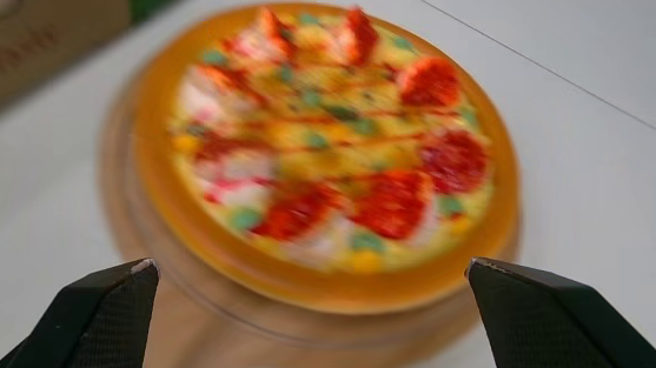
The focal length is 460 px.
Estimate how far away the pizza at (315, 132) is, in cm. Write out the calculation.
Physical span ≈ 14.1 cm
Opposite edges: (193, 61), (478, 227)
Span in the image = sqrt((478 - 193)^2 + (227 - 61)^2) = 330 px
Depth = focal length * physical span / span in the image = 460 * 14.1 / 330 = 19.7 cm
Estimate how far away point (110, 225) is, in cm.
18.8
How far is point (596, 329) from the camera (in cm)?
6.6
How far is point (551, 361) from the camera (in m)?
0.072
